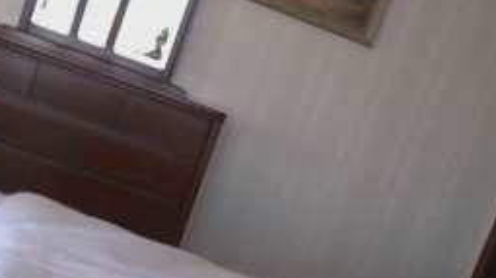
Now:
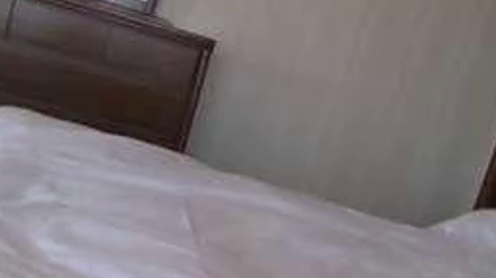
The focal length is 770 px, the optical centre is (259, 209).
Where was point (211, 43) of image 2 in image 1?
[221, 116]
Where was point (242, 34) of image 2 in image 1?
[252, 107]
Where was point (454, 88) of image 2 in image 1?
[454, 168]
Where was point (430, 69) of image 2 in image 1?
[433, 148]
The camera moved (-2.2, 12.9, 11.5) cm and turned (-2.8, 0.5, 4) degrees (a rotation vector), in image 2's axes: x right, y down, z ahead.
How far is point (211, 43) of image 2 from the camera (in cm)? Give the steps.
Match in image 1: (221, 116)
Lens distortion: small
Corrected for the turn = (221, 116) rotated by (2.8, -0.5, -4) degrees = (206, 81)
Parallax in y = 81 - 43 = 38 px
Pixels from centre = 81 - 209 = -128 px
Depth = (focal length × move down - pixels from centre × move ahead) / parallax = (770 × 12.9 - (-128) × 11.5) / 38 = (9933 - (-1472)) / 38 = 11405 / 38 = 300.1 cm
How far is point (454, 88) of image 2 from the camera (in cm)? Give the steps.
Match in image 1: (454, 168)
Lens distortion: small
Corrected for the turn = (454, 168) rotated by (2.8, -0.5, -4) degrees = (443, 117)
Parallax in y = 117 - 88 = 29 px
Pixels from centre = 117 - 209 = -92 px
Depth = (focal length × move down - pixels from centre × move ahead) / parallax = (770 × 12.9 - (-92) × 11.5) / 29 = (9933 - (-1058)) / 29 = 10991 / 29 = 379.0 cm
